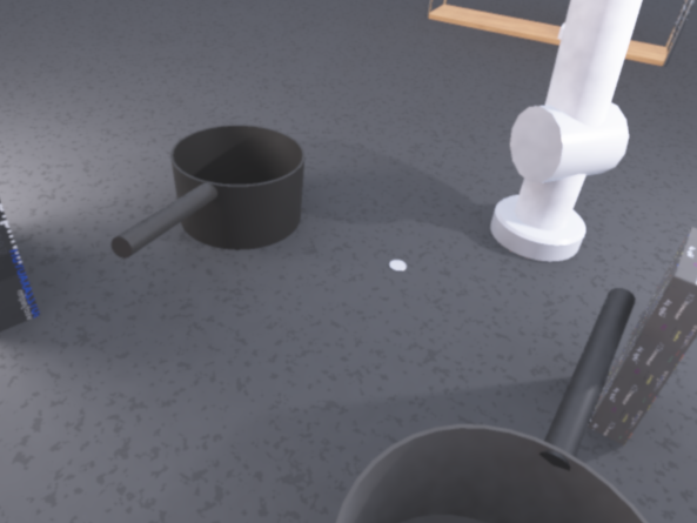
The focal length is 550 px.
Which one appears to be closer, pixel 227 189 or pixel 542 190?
pixel 227 189

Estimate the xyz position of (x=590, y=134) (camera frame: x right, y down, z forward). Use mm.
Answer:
(283, -149, 648)

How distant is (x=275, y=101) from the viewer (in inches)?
42.93

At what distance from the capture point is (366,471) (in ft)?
1.141

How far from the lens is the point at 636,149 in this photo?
1.048m

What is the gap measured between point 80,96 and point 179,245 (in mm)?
527

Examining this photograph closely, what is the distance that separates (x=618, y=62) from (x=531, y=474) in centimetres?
46.4

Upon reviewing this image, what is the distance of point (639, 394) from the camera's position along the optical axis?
1.580 ft

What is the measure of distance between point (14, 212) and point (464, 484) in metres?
0.656

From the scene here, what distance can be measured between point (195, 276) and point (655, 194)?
0.744 meters

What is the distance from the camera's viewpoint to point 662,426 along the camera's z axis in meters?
0.540

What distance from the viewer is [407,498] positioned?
0.418 m

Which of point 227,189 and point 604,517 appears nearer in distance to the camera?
point 604,517

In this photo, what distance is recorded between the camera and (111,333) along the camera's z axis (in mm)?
574

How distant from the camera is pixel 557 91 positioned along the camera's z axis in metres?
0.646

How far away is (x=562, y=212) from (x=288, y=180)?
0.355 m

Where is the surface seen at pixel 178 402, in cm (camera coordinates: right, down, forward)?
(-15.9, 13.1, 51.3)

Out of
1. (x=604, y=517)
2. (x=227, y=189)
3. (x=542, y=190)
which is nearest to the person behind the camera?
(x=604, y=517)

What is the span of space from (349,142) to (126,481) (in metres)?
0.677

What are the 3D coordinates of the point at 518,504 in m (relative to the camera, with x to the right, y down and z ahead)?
(0.127, 0.182, 0.416)

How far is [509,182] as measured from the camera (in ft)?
2.968

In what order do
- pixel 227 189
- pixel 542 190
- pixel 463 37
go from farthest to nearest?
pixel 463 37
pixel 542 190
pixel 227 189
